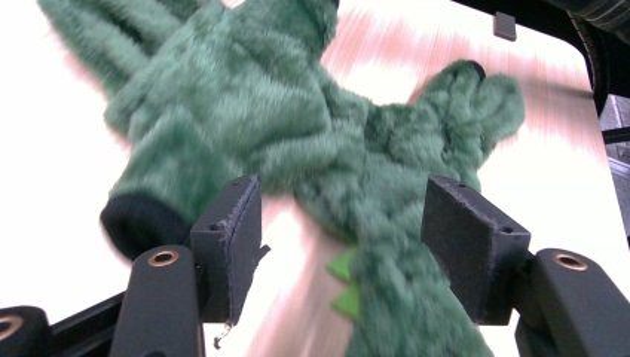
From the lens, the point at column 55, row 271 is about 140 mm away.
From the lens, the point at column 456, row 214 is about 83 mm away.
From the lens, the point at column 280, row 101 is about 152 mm away.
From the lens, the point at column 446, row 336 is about 125 mm away.
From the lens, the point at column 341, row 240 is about 171 mm away.
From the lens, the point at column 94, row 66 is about 191 mm away.
